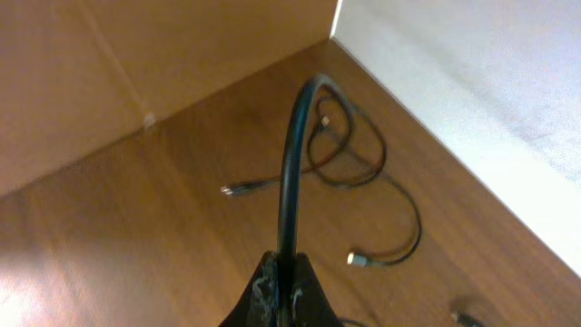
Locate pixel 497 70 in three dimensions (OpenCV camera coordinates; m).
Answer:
(0.288, -0.130, 0.405)

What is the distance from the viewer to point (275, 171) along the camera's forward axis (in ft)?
1.651

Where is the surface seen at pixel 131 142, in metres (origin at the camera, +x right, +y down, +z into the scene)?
(-0.275, -0.037, 0.504)

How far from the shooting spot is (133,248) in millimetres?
429

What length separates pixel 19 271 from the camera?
40.4cm

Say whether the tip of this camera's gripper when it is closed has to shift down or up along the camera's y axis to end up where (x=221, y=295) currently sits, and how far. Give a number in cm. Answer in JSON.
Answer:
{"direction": "down", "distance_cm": 15.2}

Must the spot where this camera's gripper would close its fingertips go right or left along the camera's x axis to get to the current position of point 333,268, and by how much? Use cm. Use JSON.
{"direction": "right", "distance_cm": 6.5}

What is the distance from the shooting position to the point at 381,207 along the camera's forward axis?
491 millimetres

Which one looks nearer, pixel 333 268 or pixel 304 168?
pixel 333 268

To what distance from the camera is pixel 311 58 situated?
2.048ft

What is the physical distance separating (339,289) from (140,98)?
426 millimetres

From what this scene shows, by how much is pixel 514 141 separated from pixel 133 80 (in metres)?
0.576

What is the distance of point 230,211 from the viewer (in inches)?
18.35

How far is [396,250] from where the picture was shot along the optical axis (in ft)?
1.514

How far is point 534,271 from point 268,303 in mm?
577

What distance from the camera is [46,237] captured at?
42.6cm

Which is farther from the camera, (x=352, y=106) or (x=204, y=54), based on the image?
(x=352, y=106)

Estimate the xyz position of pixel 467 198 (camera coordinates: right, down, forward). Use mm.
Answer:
(308, 60, 509)

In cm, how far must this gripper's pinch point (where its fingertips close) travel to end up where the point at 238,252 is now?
36.7

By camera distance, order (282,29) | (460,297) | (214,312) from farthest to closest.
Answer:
(282,29), (460,297), (214,312)

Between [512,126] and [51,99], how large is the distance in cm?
64.1

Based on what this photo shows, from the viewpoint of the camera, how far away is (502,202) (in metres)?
0.504

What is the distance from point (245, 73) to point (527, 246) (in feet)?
1.908

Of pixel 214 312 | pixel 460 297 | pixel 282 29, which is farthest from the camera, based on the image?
pixel 282 29

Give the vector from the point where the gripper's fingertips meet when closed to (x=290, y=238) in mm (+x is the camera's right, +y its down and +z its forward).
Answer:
(1, -12, -8)

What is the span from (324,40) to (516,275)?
56.3cm

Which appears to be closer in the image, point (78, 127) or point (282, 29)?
point (78, 127)
